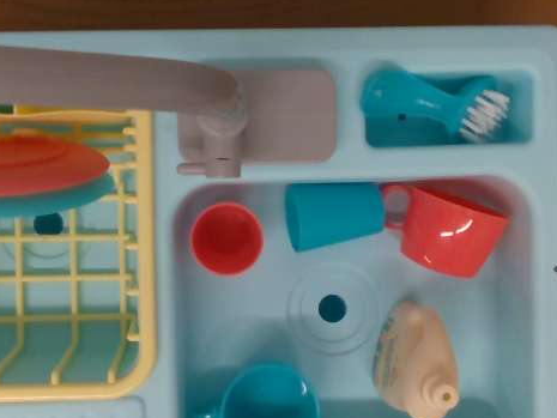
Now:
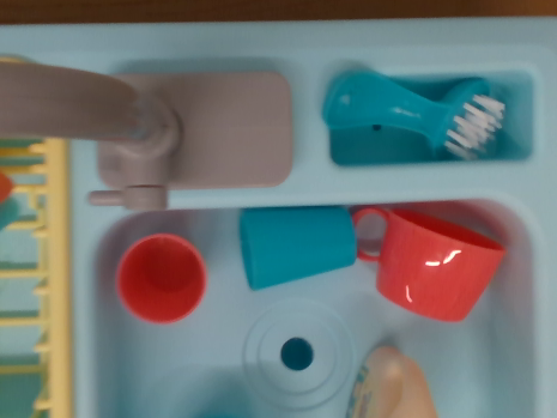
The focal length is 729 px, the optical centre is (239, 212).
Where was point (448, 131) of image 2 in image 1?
[463, 119]
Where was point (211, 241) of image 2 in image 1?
[261, 212]
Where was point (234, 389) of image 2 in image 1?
[279, 337]
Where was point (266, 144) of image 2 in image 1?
[316, 128]
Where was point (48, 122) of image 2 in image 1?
[187, 104]
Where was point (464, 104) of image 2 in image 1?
[476, 97]
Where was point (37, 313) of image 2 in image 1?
[118, 270]
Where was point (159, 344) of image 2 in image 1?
[217, 298]
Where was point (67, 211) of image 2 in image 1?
[153, 182]
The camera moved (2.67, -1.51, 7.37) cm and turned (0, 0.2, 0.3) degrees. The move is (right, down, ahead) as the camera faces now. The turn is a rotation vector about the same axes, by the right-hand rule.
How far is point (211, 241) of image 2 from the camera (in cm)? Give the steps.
Match in image 1: (261, 212)
Lens distortion: small
With the camera's turn undone = (261, 212) rotated by (0, -0.2, -0.3) degrees = (258, 212)
Parallax in x = 258 - 211 = 47 px
Pixels from centre = 258 - 239 = 19 px
Depth = (focal length * move right - pixels from centre * move ahead) / parallax = (729 * 2.67 - 19 * 7.37) / 47 = (1946.43 - 140.03) / 47 = 1806.4 / 47 = 38.4 cm
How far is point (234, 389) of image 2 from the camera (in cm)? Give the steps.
Match in image 1: (279, 337)
Lens distortion: small
With the camera's turn undone = (279, 337) rotated by (0, -0.2, -0.3) degrees = (277, 337)
Parallax in y = 337 - 389 = -52 px
Pixels from centre = 337 - 212 = 125 px
Depth = (focal length * move down - pixels from centre * move ahead) / parallax = (729 * (-1.51) - 125 * 7.37) / (-52) = (-1100.79 - 921.25) / (-52) = -2022.04 / (-52) = 38.9 cm
